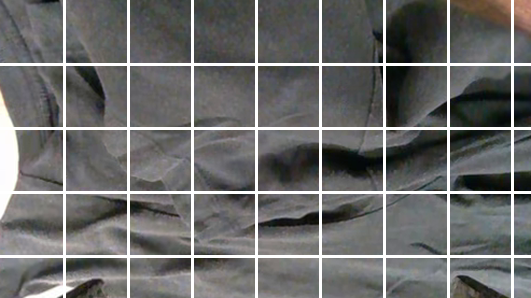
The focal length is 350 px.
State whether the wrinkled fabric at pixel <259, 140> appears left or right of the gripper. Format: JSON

{"result": "left"}

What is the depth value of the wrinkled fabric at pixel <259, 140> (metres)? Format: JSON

{"result_m": 0.170}

